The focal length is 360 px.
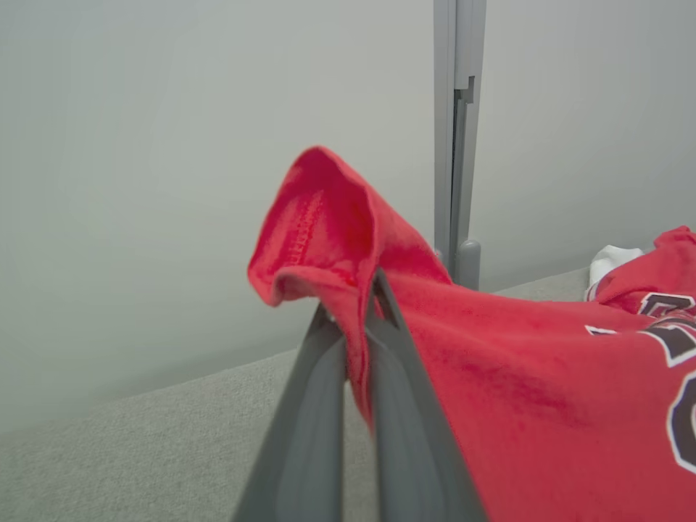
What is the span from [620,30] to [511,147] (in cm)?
19.9

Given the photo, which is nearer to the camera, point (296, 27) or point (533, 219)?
point (296, 27)

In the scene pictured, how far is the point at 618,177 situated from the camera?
556mm

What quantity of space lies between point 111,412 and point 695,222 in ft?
3.133

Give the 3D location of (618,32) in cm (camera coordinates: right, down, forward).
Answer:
(35.6, -30.2, 43.0)

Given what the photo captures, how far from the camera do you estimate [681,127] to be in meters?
0.521

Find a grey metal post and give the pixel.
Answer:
(452, 144)

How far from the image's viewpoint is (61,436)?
0.279 m

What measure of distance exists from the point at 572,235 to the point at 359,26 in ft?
1.641

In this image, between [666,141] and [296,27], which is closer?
[296,27]

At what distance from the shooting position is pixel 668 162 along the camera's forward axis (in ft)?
1.816

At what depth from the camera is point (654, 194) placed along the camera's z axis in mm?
587

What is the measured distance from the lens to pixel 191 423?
0.266m

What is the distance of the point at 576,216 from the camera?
1.924 ft

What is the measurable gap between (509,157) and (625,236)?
12.97 inches

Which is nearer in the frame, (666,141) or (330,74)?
(330,74)

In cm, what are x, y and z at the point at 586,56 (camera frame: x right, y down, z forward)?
(31.7, -27.2, 44.2)

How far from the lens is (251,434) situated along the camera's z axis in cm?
24.7
